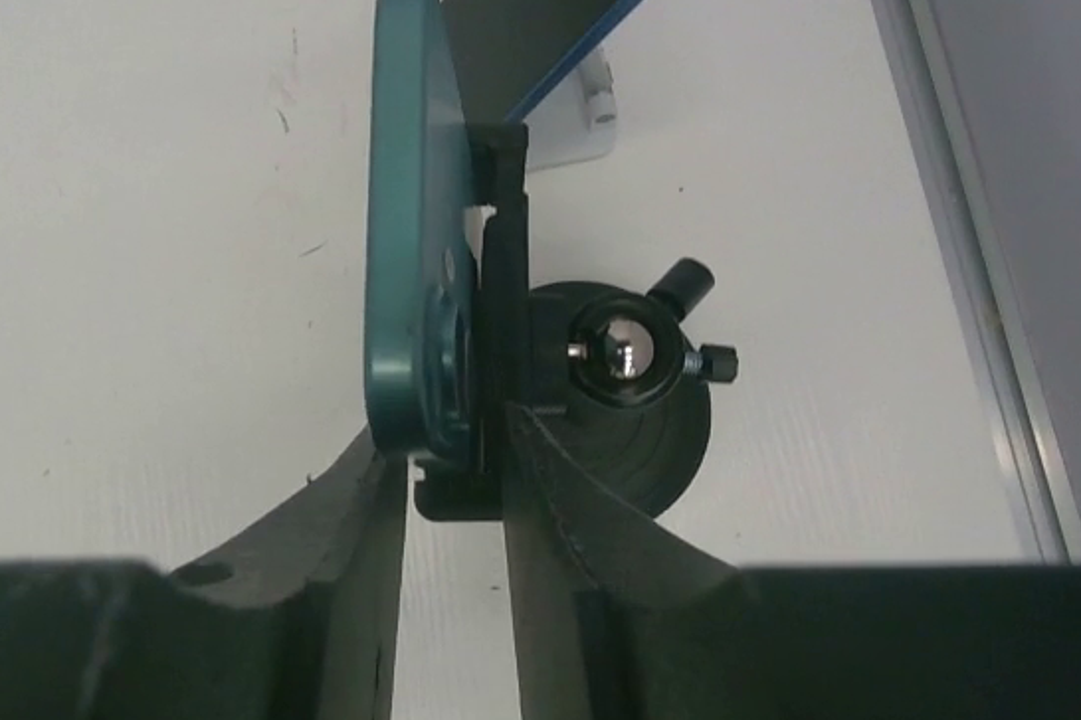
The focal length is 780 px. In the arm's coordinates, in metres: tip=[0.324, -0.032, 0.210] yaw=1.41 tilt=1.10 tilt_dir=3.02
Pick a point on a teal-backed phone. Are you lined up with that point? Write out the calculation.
Teal-backed phone: pixel (412, 202)
Where the gripper would land, going straight down: (452, 422)
Gap right in the image ≈ -0.001 m
Gap up in the image ≈ 0.023 m
Image right, in the arm's axes = (cos(yaw), sin(yaw)) = (cos(1.41), sin(1.41)) = (0.160, 0.987)
Image up, in the arm's axes = (-sin(yaw), cos(yaw)) = (-0.987, 0.160)
Move = gap right * image right + gap up * image up = -0.001 * (0.160, 0.987) + 0.023 * (-0.987, 0.160) = (-0.023, 0.003) m
New position = tip + move = (0.324, -0.032) + (-0.023, 0.003) = (0.301, -0.029) m
Length of the move = sqrt((-0.023)^2 + 0.003^2) = 0.023 m
Lined up (within 0.02 m)? 0.023 >= 0.02, so no
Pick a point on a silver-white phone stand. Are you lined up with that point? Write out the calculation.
Silver-white phone stand: pixel (587, 123)
Where the gripper would land, going straight down: (452, 422)
Gap right in the image ≈ 0.046 m
Gap up in the image ≈ 0.157 m
Image right, in the arm's axes = (cos(yaw), sin(yaw)) = (cos(1.41), sin(1.41)) = (0.160, 0.987)
Image up, in the arm's axes = (-sin(yaw), cos(yaw)) = (-0.987, 0.160)
Move = gap right * image right + gap up * image up = 0.046 * (0.160, 0.987) + 0.157 * (-0.987, 0.160) = (-0.148, 0.071) m
New position = tip + move = (0.324, -0.032) + (-0.148, 0.071) = (0.176, 0.039) m
Length of the move = sqrt((-0.148)^2 + 0.071^2) = 0.164 m
Lined up (within 0.02 m)? 0.164 >= 0.02, so no
